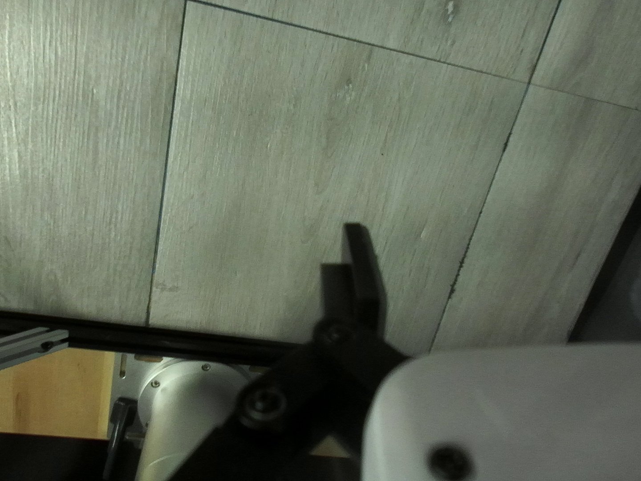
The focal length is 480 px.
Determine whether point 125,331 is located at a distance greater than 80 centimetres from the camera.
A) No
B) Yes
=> A)
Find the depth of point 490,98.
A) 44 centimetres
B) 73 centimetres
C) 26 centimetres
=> A)
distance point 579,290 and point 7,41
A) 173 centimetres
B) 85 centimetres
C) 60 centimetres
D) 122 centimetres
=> C)
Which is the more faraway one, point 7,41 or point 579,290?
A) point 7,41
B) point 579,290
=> B)
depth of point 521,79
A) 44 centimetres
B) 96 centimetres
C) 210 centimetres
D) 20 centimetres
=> A)
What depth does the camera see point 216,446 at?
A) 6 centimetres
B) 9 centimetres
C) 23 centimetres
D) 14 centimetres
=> B)
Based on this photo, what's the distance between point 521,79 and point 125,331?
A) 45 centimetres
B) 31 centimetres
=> A)
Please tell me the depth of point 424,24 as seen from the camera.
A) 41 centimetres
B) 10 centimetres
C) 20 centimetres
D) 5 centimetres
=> A)
